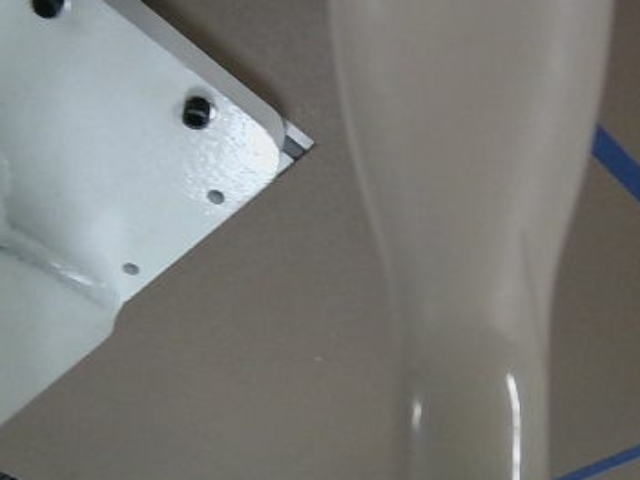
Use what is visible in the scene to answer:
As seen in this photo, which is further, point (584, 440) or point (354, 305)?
point (584, 440)

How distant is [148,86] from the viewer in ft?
0.99

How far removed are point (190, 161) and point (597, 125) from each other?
152 millimetres

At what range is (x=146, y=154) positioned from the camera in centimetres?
32.2

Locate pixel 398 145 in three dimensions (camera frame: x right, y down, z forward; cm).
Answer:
(1.5, -1.8, 16.2)

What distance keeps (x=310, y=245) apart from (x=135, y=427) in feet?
0.59

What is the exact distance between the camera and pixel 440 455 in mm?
139

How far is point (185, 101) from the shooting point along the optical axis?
11.96 inches

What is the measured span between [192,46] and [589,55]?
16.7 cm

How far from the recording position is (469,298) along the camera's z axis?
0.15 meters

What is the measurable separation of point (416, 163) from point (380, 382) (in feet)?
0.92

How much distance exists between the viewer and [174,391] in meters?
0.45

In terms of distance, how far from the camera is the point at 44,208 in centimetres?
34.8

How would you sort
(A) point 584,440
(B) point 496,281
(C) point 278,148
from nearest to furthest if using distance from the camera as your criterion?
(B) point 496,281, (C) point 278,148, (A) point 584,440

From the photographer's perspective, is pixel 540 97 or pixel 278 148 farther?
pixel 278 148

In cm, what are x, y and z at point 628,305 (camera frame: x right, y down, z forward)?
(13.8, 2.9, 36.9)

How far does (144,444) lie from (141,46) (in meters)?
0.27

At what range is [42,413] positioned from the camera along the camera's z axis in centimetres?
47.3

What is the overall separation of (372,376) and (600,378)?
113 mm

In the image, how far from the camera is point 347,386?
430 mm

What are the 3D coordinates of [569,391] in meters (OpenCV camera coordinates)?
(0.125, 0.076, 0.415)

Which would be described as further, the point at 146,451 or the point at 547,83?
the point at 146,451

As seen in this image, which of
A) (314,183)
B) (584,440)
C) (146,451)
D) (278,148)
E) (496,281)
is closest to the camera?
(496,281)
